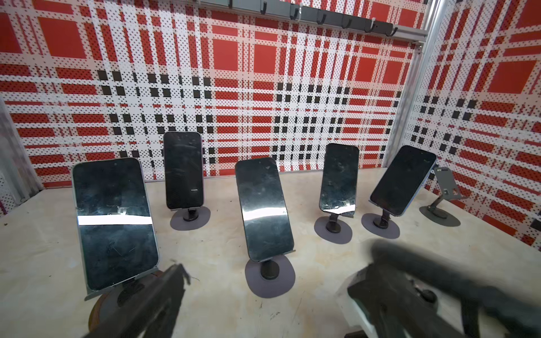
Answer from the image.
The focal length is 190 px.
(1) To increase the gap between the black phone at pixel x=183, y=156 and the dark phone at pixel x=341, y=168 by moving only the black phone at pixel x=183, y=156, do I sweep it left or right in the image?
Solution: left
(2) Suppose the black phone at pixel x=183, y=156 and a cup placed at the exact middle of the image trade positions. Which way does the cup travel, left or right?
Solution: left
